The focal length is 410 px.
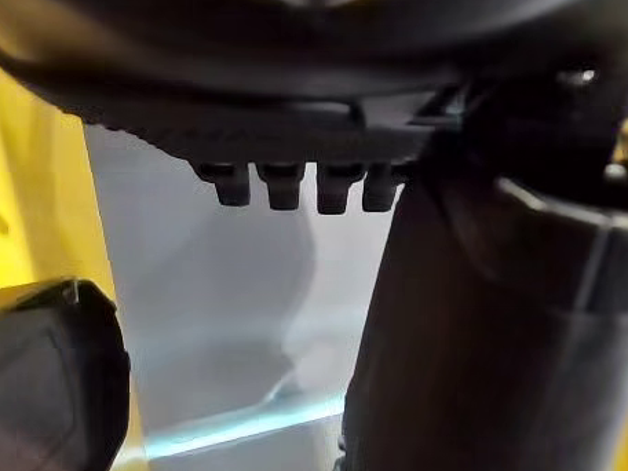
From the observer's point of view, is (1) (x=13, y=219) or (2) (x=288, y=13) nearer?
(2) (x=288, y=13)

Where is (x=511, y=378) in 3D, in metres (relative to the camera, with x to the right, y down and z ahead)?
(0.023, 0.017, 0.048)

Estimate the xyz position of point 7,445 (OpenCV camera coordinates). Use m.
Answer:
(-0.137, 0.094, 0.172)

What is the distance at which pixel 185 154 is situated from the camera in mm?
72

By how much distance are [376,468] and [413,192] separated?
46 millimetres

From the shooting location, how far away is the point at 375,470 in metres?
0.068

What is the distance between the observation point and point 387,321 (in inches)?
2.40

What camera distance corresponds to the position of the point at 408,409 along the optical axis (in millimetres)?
59

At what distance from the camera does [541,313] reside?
0.045 meters

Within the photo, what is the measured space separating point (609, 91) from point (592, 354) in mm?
31

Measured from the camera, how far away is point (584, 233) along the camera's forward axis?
43 mm

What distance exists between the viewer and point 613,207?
0.042 meters

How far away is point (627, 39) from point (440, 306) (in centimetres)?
3.5

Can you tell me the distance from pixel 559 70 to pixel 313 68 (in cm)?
2.8

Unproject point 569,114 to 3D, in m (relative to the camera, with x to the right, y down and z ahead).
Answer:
(0.031, -0.014, 0.051)

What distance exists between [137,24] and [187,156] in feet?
0.109

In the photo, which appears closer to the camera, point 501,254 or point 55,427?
point 501,254

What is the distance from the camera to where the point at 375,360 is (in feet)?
0.209

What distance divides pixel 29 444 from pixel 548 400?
0.775 feet

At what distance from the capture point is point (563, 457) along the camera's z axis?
0.052 metres

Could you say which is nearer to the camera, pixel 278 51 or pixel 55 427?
pixel 278 51
